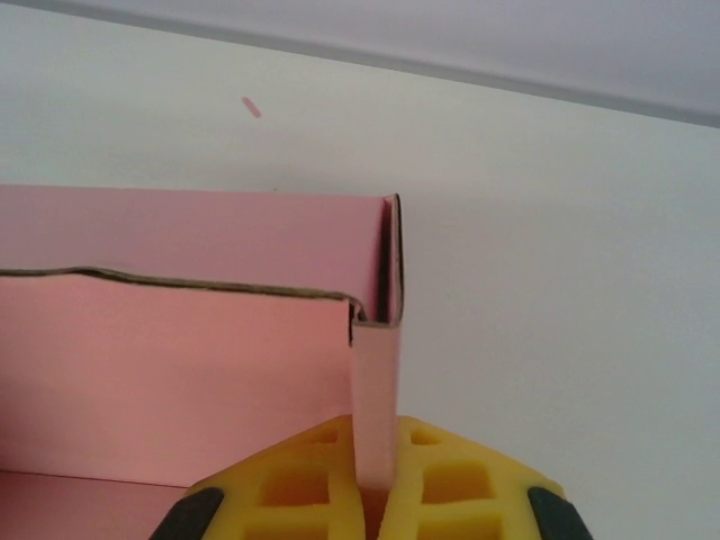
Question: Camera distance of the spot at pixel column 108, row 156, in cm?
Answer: 37.2

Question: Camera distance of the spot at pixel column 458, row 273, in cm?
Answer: 32.6

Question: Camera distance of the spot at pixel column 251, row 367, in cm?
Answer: 11.3

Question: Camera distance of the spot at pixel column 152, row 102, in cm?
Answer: 40.5

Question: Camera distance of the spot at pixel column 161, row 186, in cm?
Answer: 35.9

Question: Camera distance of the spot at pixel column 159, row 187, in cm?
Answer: 35.9

